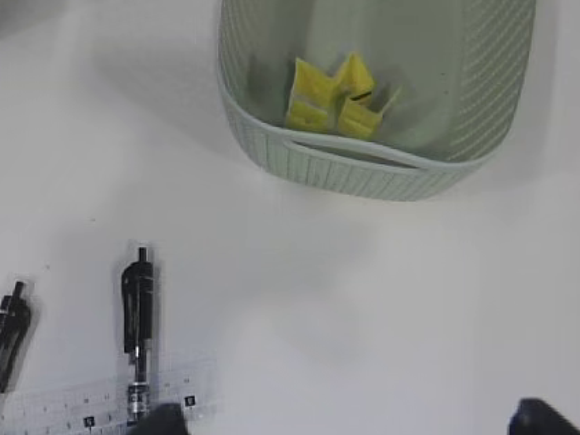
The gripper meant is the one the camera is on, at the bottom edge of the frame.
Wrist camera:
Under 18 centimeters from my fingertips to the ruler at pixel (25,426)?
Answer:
no
